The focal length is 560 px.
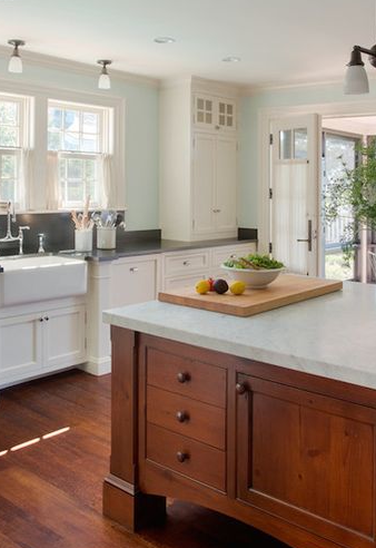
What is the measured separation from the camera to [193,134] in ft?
17.6

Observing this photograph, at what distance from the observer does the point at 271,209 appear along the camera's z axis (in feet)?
18.8

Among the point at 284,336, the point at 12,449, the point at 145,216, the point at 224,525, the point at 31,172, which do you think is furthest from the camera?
the point at 145,216

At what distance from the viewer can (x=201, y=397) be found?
2066 mm

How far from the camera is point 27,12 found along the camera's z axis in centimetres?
348

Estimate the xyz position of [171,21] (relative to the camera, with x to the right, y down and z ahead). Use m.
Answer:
(-0.11, -1.66, 3.60)

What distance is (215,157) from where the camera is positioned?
18.5 ft

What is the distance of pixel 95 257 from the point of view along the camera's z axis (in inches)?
169

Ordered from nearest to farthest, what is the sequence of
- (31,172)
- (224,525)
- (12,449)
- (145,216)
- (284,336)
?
(284,336)
(224,525)
(12,449)
(31,172)
(145,216)

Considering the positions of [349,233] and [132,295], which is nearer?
[349,233]

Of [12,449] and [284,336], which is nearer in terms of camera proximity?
[284,336]

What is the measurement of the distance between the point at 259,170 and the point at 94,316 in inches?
96.1

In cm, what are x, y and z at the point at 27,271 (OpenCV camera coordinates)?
(-108, -2, 386)

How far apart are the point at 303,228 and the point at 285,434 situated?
3851 mm

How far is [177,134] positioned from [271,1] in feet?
7.78

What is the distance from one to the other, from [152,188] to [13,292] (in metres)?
2.26

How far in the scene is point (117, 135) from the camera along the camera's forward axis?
5.27m

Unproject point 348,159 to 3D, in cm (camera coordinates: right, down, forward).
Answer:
(213, -151, 727)

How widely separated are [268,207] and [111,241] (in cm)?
175

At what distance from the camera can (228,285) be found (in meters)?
2.52

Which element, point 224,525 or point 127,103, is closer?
point 224,525

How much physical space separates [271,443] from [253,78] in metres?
4.23

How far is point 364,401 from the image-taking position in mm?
1627
